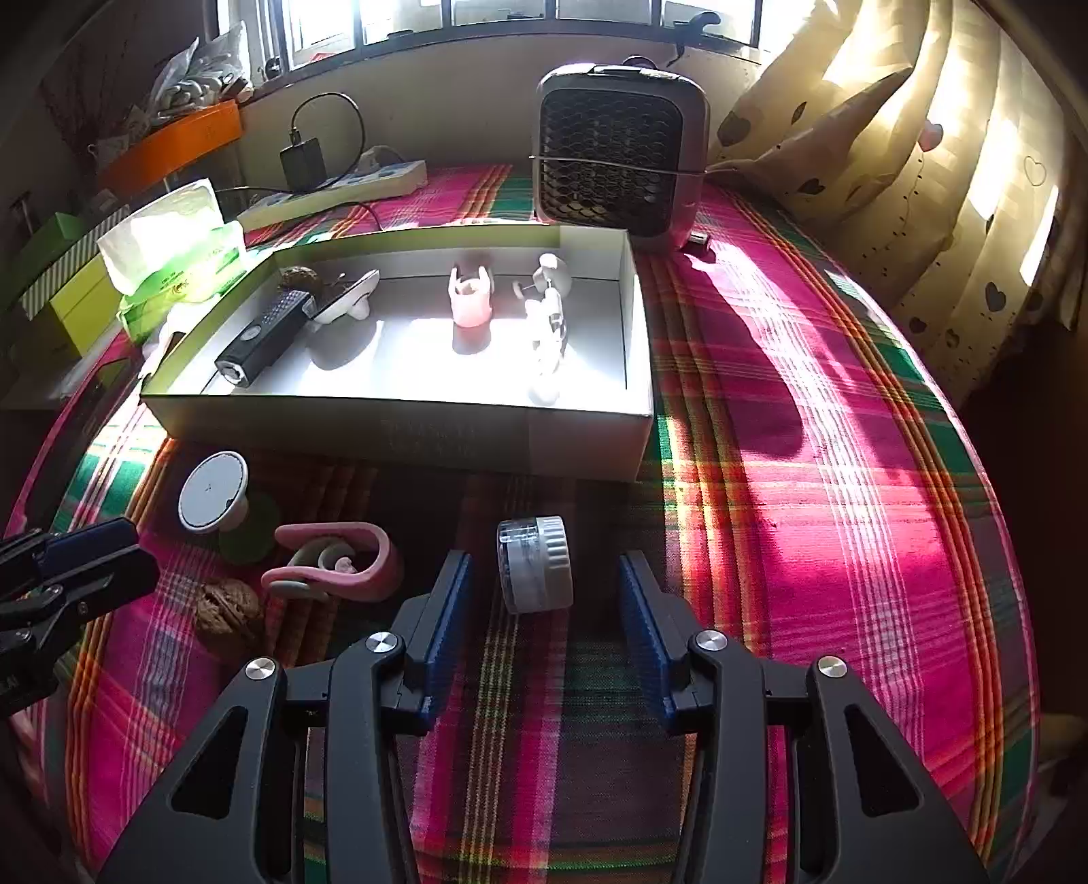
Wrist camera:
1. If a grasp were aimed at the exact centre of this view, on which side of the pink clip would the gripper close, right or left?
Right
2. If this image were split down the middle into two tiles, which tile would hold the walnut, left or right?
Left
3. If the pink clip rolls and bumps the white lid, does the white lid get pushed left or right as the camera sees it?
Right
4. If the white lid were in the middle of the frame, which direction, left or right, would the camera turn to put the dark remote there instead?
Left
